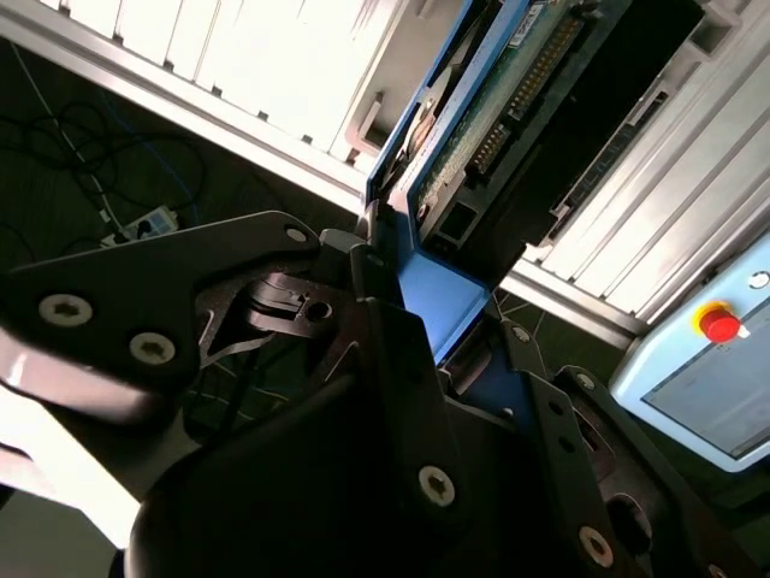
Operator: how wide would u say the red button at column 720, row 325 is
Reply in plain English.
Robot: I'd estimate 2.9 centimetres.
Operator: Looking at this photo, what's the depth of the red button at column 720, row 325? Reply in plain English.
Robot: 41.5 centimetres from the camera.
